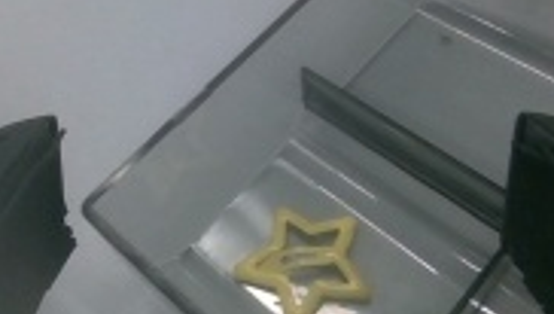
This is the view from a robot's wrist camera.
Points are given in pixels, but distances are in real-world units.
Tell me the distance between the spot at pixel 190,163 and the spot at pixel 455,166. Use a full sentence.
The estimated distance from the spot at pixel 455,166 to the spot at pixel 190,163 is 0.063 m.
Based on this photo, what's the distance between the spot at pixel 35,22 and the spot at pixel 427,217? Use a full sentence.
From the spot at pixel 35,22 to the spot at pixel 427,217 it is 0.139 m.
For this image, determine the depth of the spot at pixel 503,105. Use a full sentence.
The scene depth at the spot at pixel 503,105 is 0.176 m.
Which one is more distant from the lens: the spot at pixel 35,22 or the spot at pixel 427,217? Use a full sentence.
Comparing how far the spot at pixel 35,22 and the spot at pixel 427,217 are from the camera, the farther is the spot at pixel 35,22.
